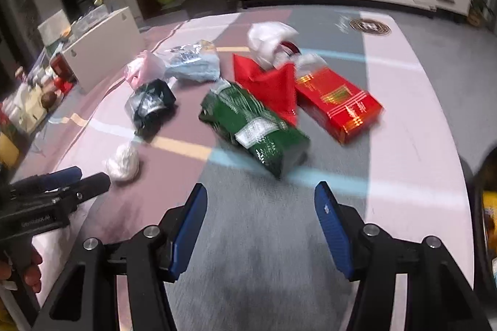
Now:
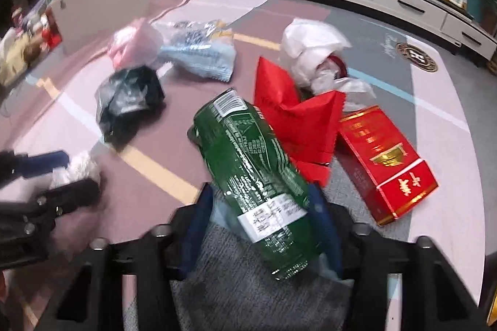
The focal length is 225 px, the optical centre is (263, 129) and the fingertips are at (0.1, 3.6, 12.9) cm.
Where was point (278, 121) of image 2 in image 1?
[253, 89]
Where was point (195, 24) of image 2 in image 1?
[186, 47]
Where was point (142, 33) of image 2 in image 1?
[148, 59]
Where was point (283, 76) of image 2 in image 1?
[250, 62]
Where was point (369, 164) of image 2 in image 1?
[321, 104]
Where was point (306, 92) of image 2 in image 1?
[270, 70]
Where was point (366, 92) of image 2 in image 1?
[318, 61]
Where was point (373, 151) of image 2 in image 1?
[322, 94]
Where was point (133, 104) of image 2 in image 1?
[155, 105]
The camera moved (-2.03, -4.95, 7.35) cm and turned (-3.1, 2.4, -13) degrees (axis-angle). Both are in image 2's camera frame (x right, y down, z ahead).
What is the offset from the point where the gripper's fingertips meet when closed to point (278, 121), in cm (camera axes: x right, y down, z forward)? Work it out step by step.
Match in image 1: (253, 89)
Lens distortion: small
With the camera's turn undone = (253, 89) rotated by (3.1, -2.4, 13) degrees = (254, 74)
Shift in y = 74 - 121 = -47 px
Pixels from centre = 74 - 129 = -55 px
Depth = (focal length · move down - pixels from centre · move ahead) / shift = (225 · (-4.95) - (-55) · 7.35) / (-47) = (-1113.75 - (-404.25)) / (-47) = -709.5 / (-47) = 15.1 cm
Right of the camera = (x - centre x) · depth / focal length = (278 - 263) · 15.1 / 225 = 1.0 cm
Down from the camera = (y - centre y) · depth / focal length = (121 - 129) · 15.1 / 225 = -0.5 cm
From the fingertips = (right, down, depth) - fingertips = (1.0, -0.5, 15.1) - (0.1, 3.6, 12.9) = (0.9, -4.1, 2.2) cm
Between the fingers? no
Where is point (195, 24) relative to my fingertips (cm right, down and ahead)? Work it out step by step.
Match in image 1: (186, 47)
Lens distortion: too large to triangulate
Estimated depth ≈ 25.8 cm
Right of the camera ≈ -8.8 cm
Down from the camera ≈ -13.5 cm
From the fingertips = (right, down, depth) - fingertips = (-8.8, -13.5, 25.8) - (0.1, 3.6, 12.9) = (-8.9, -17.1, 12.9) cm
Between the fingers? no
